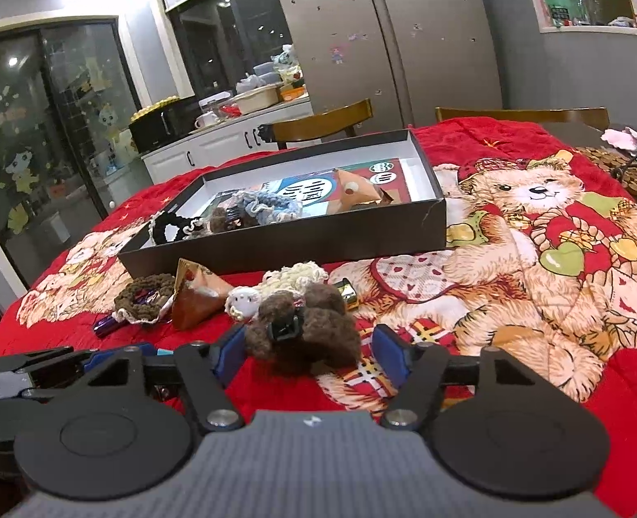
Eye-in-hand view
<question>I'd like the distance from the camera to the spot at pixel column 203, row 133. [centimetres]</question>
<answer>Roughly 178.1 centimetres from the viewpoint.</answer>
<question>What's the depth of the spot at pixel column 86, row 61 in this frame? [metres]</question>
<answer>1.402 metres, roughly.</answer>
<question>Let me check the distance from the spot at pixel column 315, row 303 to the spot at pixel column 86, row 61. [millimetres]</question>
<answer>I get 2588 millimetres.</answer>
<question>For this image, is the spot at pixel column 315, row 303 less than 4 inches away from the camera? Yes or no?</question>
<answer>No</answer>
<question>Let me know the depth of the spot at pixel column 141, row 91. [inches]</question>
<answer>Around 76.2 inches.</answer>
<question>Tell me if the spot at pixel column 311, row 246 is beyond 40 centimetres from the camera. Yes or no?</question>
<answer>No</answer>
